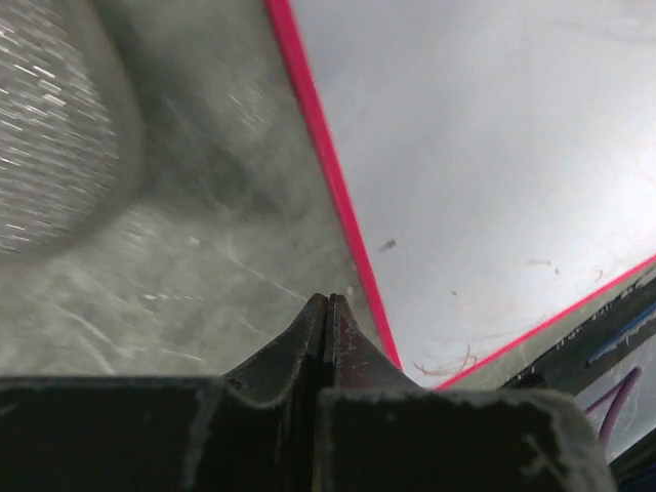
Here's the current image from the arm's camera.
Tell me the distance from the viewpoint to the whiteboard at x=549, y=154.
20.0 cm.

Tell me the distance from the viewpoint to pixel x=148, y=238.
14.6 cm.

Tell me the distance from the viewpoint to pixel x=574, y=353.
35.1 cm.

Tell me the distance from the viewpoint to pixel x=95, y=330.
15.9 cm.

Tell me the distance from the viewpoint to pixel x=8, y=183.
10.6 cm.

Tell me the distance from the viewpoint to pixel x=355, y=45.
13.6 cm.

